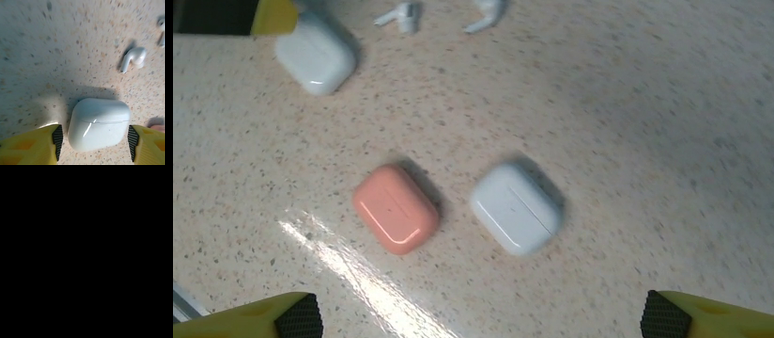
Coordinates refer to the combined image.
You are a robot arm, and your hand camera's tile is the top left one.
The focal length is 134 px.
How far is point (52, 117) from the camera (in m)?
0.103
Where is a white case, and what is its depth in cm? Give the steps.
Pixel: (99, 123)
Opposite edges: (96, 149), (100, 99)
Size in pixels = √((100 − 96)² + (149 − 99)²) = 50 px
Physical size ≈ 4.2 cm
Depth = focal length × physical size ÷ size in pixels = 134 × 4.2 ÷ 50 = 11.3 cm
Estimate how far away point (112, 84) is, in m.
0.132
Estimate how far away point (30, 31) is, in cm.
8.2
